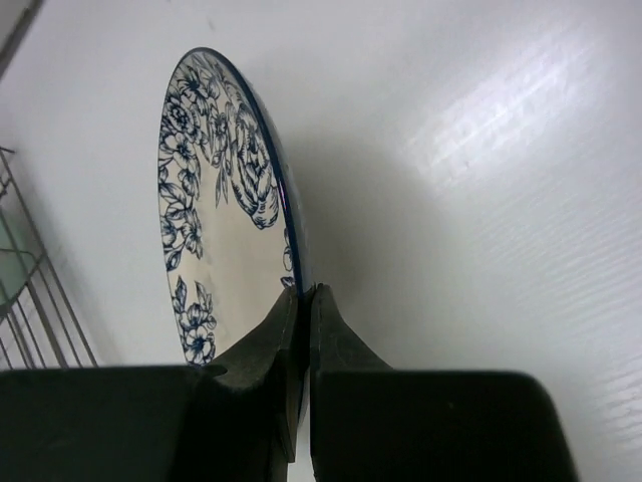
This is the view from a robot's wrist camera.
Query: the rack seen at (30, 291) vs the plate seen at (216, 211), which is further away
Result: The rack
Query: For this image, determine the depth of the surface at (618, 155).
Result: About 17.4 cm
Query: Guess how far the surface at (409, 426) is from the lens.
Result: About 3.0 cm
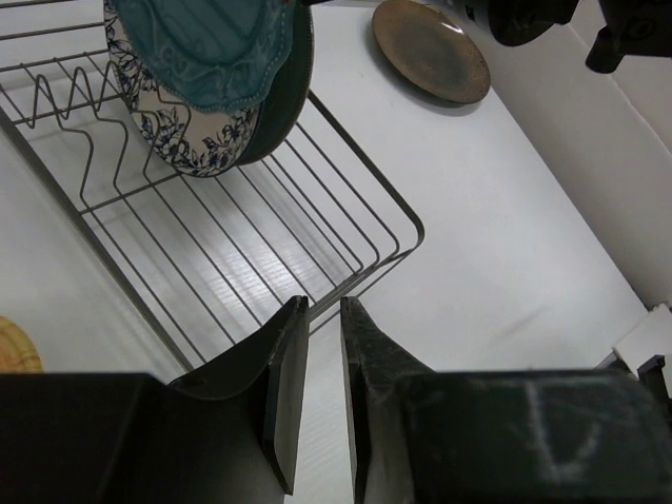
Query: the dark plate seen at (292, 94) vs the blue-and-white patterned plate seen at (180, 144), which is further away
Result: The blue-and-white patterned plate
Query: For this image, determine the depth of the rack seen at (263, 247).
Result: About 44.0 cm
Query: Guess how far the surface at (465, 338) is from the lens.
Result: About 49.9 cm
